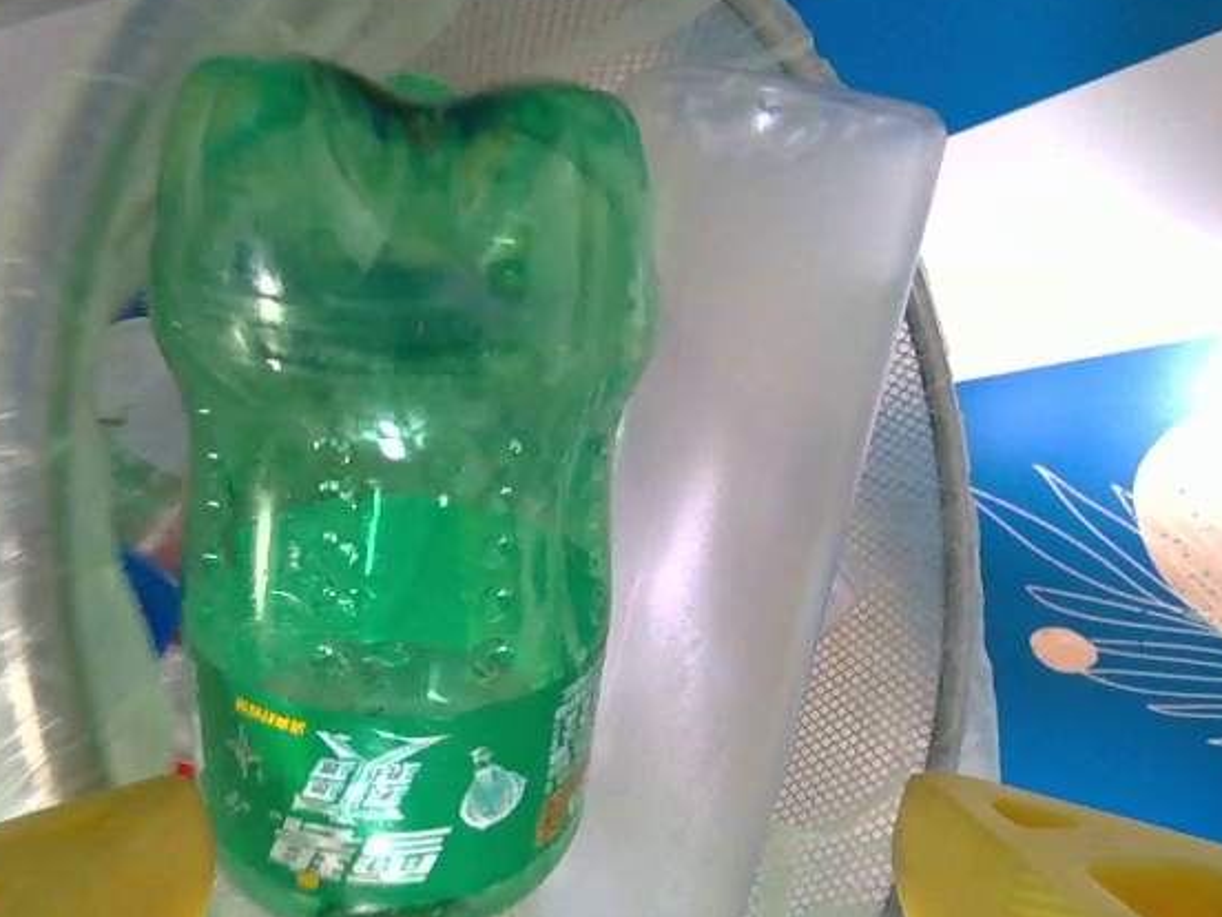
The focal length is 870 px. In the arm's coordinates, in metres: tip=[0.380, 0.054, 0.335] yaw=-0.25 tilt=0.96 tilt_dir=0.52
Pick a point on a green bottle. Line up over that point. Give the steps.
Green bottle: pixel (406, 286)
Spot straight below the gripper: (508, 813)
Offset right in the picture ≈ -0.023 m
Offset up in the picture ≈ 0.053 m
Picture right, in the arm's axes = (cos(yaw), sin(yaw)) = (cos(-0.25), sin(-0.25)) = (0.969, -0.247)
Picture up, in the arm's axes = (-sin(yaw), cos(yaw)) = (0.247, 0.969)
Move = offset right · picture right + offset up · picture up = -0.023 · (0.969, -0.247) + 0.053 · (0.247, 0.969) = (-0.009, 0.057) m
New position = tip + move = (0.380, 0.054) + (-0.009, 0.057) = (0.371, 0.111) m
Length of the move = √((-0.009)² + 0.057²) = 0.058 m
Lined up to begin with (within 0.02 m)? 0.058 ≥ 0.02, so no
